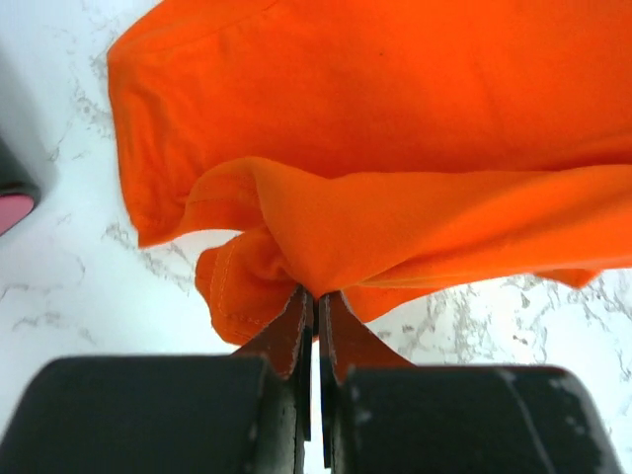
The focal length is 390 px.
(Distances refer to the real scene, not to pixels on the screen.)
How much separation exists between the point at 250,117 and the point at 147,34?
0.09 meters

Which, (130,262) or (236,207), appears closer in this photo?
(236,207)

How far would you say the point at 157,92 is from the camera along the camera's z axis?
26.9 centimetres

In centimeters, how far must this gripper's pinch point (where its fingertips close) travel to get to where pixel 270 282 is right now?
2.8

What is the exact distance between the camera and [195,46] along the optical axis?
0.27 metres

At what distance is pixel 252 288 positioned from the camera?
0.17 metres

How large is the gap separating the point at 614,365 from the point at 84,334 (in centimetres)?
41.5

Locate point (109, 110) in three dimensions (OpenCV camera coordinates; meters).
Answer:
(-0.161, -0.097, 0.290)

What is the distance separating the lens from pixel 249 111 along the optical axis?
28.3cm

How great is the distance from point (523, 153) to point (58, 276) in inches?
14.35

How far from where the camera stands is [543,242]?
0.20 metres

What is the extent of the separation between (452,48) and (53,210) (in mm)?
323

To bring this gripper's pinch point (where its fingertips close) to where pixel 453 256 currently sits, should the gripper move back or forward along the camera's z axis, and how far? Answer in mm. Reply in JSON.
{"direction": "forward", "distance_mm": 33}

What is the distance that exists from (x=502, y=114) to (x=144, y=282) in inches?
11.68

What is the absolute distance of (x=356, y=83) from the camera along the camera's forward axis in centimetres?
28.0

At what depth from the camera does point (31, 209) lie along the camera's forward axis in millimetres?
285

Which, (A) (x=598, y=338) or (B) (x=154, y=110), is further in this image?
(A) (x=598, y=338)

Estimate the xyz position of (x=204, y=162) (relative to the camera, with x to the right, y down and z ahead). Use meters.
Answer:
(-0.084, -0.055, 0.280)

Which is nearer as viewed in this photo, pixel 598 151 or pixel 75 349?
pixel 598 151

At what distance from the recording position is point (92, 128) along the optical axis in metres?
0.29

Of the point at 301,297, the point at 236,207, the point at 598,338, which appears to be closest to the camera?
the point at 301,297

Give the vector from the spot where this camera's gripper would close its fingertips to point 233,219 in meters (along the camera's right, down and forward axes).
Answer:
(-0.058, -0.031, 0.113)

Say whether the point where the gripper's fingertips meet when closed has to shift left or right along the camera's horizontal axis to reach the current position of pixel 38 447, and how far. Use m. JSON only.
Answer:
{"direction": "left", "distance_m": 0.020}

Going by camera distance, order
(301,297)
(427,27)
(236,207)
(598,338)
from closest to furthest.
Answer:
1. (301,297)
2. (236,207)
3. (427,27)
4. (598,338)

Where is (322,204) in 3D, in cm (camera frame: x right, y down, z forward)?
(0.0, -1.4, 16.2)

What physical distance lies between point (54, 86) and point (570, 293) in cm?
42.3

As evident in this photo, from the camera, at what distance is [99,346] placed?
303 mm
